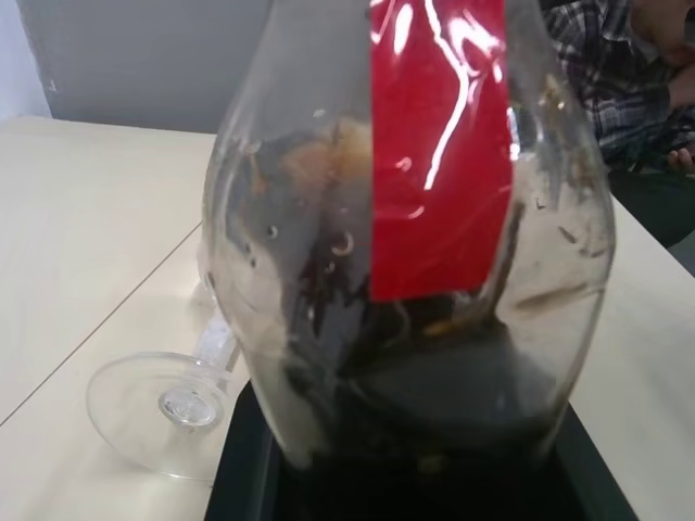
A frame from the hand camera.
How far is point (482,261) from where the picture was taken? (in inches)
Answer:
I'd say 3.4 inches.
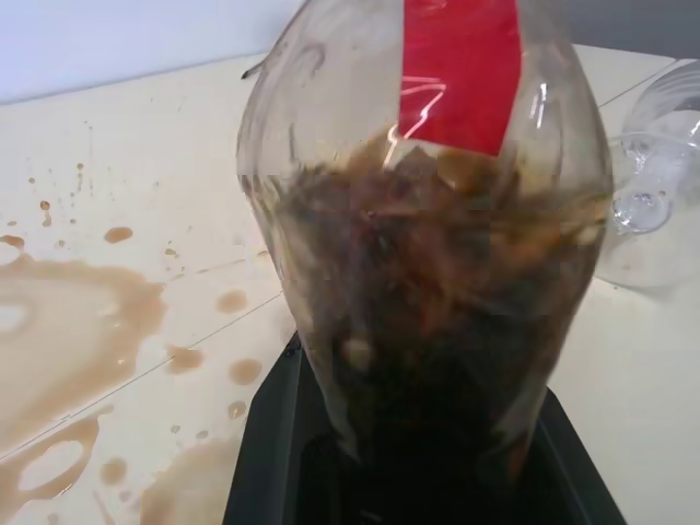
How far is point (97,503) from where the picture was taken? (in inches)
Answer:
I'd say 4.8 inches.
